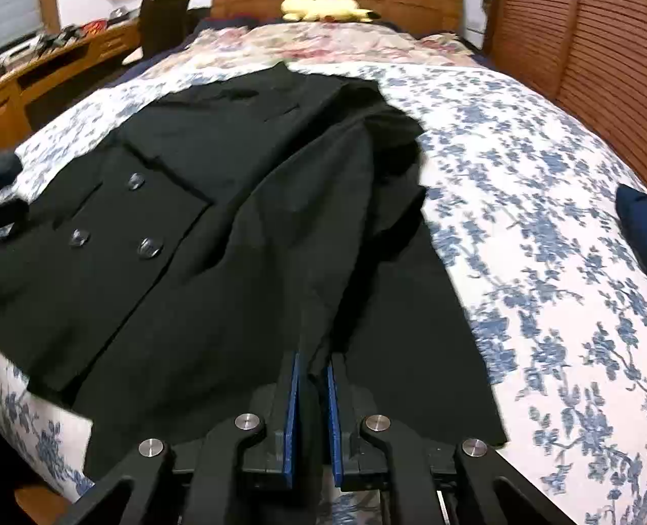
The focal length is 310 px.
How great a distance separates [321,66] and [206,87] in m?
0.27

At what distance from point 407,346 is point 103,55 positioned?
196.8 centimetres

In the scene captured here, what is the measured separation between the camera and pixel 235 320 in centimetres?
15.7

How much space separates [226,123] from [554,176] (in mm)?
404

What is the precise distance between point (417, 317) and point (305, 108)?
0.30 meters

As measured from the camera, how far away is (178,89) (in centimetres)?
51.2

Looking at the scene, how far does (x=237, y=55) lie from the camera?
0.79m

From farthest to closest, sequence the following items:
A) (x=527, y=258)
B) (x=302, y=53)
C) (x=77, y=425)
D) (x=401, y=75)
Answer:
(x=302, y=53) → (x=401, y=75) → (x=527, y=258) → (x=77, y=425)

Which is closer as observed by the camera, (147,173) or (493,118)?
(147,173)

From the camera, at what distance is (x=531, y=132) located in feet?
1.17

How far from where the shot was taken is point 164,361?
0.14 metres

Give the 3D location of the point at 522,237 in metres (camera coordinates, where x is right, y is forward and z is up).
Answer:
(0.167, 0.224, 0.024)

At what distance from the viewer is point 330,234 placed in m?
0.19

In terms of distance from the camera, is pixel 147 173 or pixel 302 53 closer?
pixel 147 173

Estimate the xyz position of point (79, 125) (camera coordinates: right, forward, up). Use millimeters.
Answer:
(-470, 427, 280)

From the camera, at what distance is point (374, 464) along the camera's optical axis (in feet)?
0.21

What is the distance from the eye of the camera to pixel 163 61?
0.86m

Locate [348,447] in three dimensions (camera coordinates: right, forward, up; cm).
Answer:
(0.7, 6.9, -4.7)

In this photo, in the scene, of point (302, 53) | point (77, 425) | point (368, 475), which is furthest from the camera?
point (302, 53)

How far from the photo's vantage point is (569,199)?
0.26m

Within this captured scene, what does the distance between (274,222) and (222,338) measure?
0.08m

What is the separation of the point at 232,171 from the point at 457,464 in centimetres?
25.8

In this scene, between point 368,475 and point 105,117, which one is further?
point 105,117
